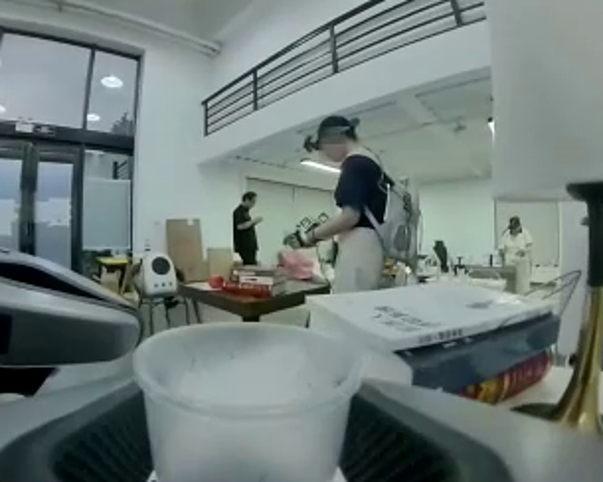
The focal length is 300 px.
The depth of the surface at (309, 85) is 3.82m.
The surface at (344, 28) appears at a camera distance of 3.51m.
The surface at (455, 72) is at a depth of 2.71m.
